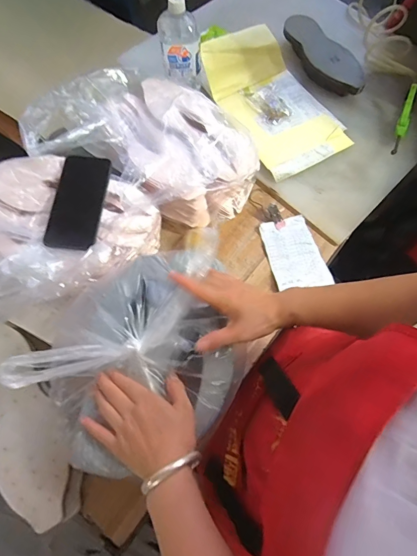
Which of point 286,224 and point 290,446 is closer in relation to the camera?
point 290,446

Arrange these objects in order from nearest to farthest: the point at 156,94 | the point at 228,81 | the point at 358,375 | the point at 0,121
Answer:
the point at 358,375
the point at 156,94
the point at 228,81
the point at 0,121

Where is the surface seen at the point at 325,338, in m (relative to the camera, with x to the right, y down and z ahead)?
(0.157, 0.077, 0.496)

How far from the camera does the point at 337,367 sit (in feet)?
1.073

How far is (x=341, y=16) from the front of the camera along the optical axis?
2.967 ft

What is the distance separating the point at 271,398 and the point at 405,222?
1.639 feet

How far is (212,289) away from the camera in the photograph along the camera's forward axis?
1.548 feet

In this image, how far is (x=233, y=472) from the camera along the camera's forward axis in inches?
22.08

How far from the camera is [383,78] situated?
783 mm

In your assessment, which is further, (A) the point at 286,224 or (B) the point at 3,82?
(B) the point at 3,82

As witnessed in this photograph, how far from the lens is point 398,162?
762 millimetres

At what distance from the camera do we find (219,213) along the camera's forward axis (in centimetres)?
72.5

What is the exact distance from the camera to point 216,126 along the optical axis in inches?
26.41

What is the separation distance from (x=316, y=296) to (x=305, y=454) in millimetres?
204

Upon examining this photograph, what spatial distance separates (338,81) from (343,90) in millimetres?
26

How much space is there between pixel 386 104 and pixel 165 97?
50.2 centimetres

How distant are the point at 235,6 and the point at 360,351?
1104mm

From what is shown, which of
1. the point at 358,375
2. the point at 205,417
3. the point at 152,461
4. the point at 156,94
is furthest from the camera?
the point at 156,94

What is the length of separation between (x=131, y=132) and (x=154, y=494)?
1.815ft

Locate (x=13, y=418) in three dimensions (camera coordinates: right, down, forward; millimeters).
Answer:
(-275, 194, 581)

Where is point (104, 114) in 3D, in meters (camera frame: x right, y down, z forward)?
(-0.183, -0.296, 0.650)

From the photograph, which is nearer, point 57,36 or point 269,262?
point 269,262

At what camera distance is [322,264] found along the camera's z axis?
68.8 centimetres
